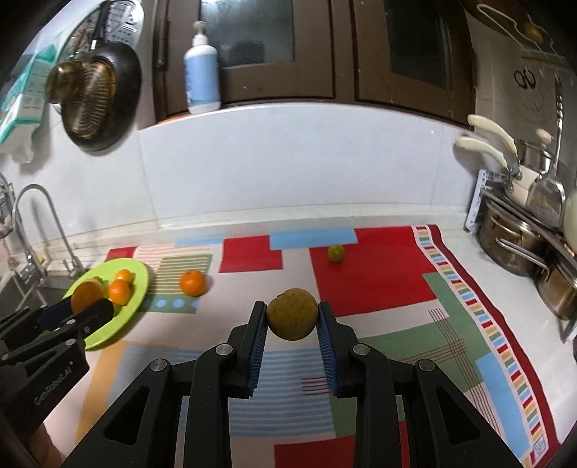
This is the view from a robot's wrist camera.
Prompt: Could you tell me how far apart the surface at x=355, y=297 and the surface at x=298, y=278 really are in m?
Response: The real-world distance between the surface at x=355, y=297 and the surface at x=298, y=278 is approximately 0.090 metres.

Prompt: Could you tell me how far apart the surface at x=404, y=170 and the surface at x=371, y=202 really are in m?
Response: The real-world distance between the surface at x=404, y=170 and the surface at x=371, y=202 is approximately 0.097 metres.

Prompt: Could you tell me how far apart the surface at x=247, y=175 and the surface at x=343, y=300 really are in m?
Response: The real-world distance between the surface at x=247, y=175 and the surface at x=343, y=300 is approximately 0.257 metres.

